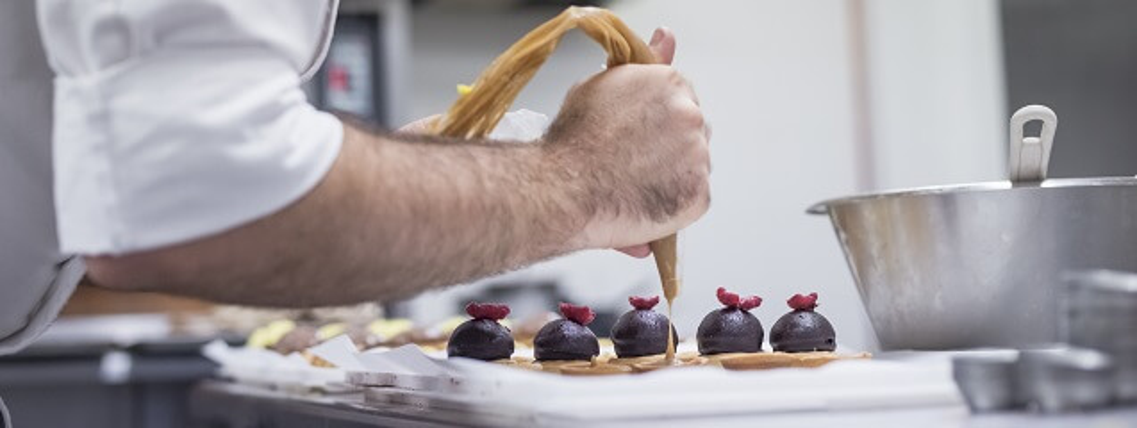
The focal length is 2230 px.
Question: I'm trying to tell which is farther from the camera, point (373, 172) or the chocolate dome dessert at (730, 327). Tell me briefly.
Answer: The chocolate dome dessert at (730, 327), I'd say.

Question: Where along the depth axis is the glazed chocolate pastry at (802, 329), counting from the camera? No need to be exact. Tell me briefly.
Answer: Close to 1.4 m.

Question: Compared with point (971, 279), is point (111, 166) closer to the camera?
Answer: Yes

